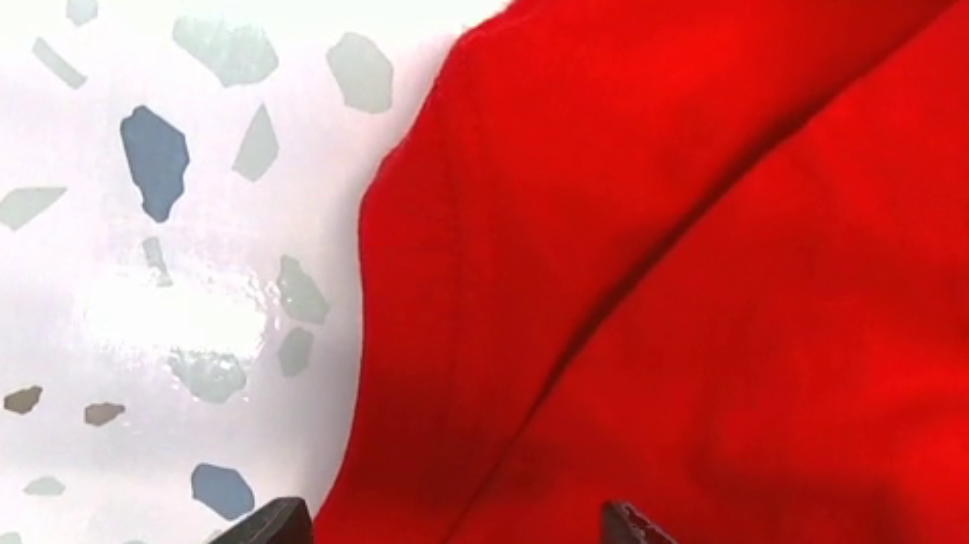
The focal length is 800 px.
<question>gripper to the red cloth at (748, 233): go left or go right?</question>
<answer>right</answer>
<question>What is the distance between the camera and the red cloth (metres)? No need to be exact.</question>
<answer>approximately 0.16 m</answer>
